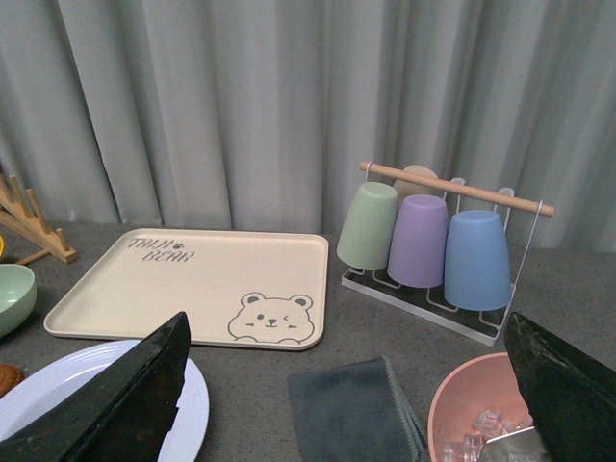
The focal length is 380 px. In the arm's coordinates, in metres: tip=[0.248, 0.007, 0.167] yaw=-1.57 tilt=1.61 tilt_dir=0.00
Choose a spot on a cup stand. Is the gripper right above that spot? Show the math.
Cup stand: pixel (452, 188)
Going straight down, the gripper lands: below the picture
Error right in the picture ≈ 0.173 m
Error up in the picture ≈ 0.384 m
Picture right, in the arm's axes = (cos(yaw), sin(yaw)) = (cos(-1.57), sin(-1.57)) = (0.001, -1.000)
Picture up, in the arm's axes = (-sin(yaw), cos(yaw)) = (1.000, 0.001)
Move = error right × picture right + error up × picture up = 0.173 × (0.001, -1.000) + 0.384 × (1.000, 0.001) = (0.384, -0.173) m
Target = tip + move = (0.248, 0.007) + (0.384, -0.173) = (0.632, -0.166) m
Distance to move = √(0.384² + (-0.173)²) = 0.421 m
Lined up (within 0.02 m)? 0.421 ≥ 0.02, so no
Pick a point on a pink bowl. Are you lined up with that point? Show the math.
Pink bowl: pixel (462, 405)
Going straight down, the gripper lands: below the picture
Error right in the picture ≈ 0.126 m
Error up in the picture ≈ 0.157 m
Picture right, in the arm's axes = (cos(yaw), sin(yaw)) = (cos(-1.57), sin(-1.57)) = (0.001, -1.000)
Picture up, in the arm's axes = (-sin(yaw), cos(yaw)) = (1.000, 0.001)
Move = error right × picture right + error up × picture up = 0.126 × (0.001, -1.000) + 0.157 × (1.000, 0.001) = (0.157, -0.126) m
Target = tip + move = (0.248, 0.007) + (0.157, -0.126) = (0.405, -0.119) m
Distance to move = √(0.157² + (-0.126)²) = 0.201 m
Lined up (within 0.02 m)? 0.201 ≥ 0.02, so no
